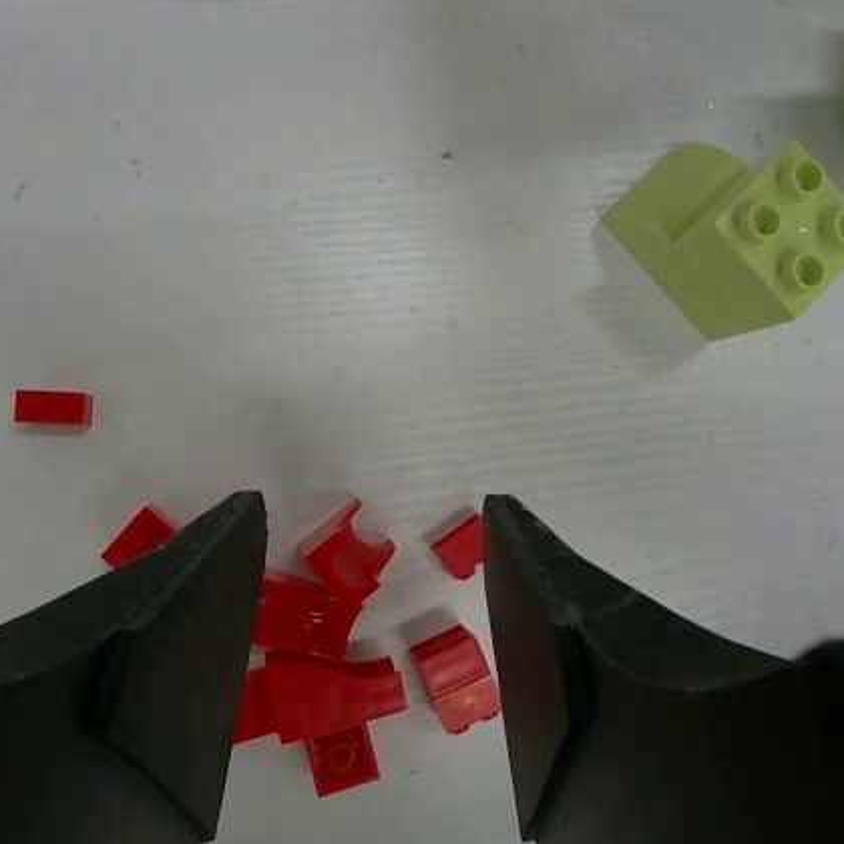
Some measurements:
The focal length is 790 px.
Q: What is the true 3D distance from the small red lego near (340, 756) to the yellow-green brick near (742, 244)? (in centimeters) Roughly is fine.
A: About 16 centimeters.
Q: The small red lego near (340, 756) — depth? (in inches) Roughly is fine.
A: About 8 inches.
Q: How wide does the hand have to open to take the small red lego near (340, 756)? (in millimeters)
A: About 16 millimeters across.
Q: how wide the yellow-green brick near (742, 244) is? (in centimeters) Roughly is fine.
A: I'd say 5 centimeters.
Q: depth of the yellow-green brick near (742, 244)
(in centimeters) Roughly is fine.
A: 18 centimeters.
